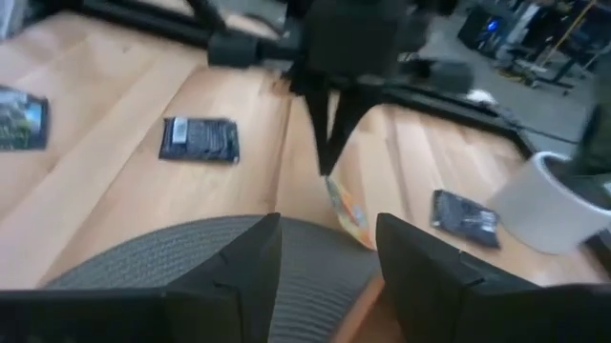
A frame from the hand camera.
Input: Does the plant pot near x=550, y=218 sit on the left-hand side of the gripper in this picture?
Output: No.
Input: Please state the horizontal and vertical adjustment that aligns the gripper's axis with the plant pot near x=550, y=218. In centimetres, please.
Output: right by 24.2 and down by 9.8
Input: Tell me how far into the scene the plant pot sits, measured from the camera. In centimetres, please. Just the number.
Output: 31.3
